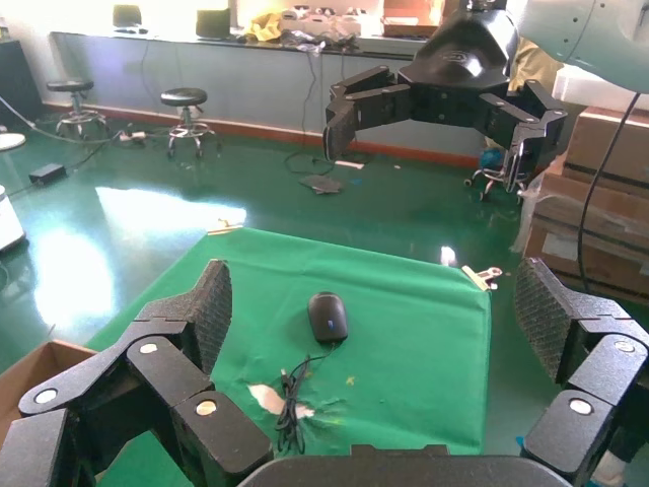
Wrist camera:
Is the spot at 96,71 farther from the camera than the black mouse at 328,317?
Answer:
Yes.
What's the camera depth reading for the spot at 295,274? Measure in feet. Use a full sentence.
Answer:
The spot at 295,274 appears at a camera distance of 2.8 feet.
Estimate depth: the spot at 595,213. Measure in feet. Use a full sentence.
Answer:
The spot at 595,213 has a depth from the camera of 6.3 feet.
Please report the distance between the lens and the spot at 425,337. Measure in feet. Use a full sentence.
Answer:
In this image, the depth of the spot at 425,337 is roughly 2.3 feet.
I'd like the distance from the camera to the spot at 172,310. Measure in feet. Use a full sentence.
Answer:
Along the camera's viewing axis, the spot at 172,310 is 0.4 feet out.
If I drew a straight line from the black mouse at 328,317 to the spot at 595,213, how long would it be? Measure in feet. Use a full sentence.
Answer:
distance from the black mouse at 328,317 to the spot at 595,213 is roughly 5.7 feet
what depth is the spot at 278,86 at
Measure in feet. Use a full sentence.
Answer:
The z-distance from the camera to the spot at 278,86 is 12.1 feet.
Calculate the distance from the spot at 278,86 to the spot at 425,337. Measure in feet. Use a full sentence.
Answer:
From the spot at 278,86 to the spot at 425,337 it is 11.0 feet.
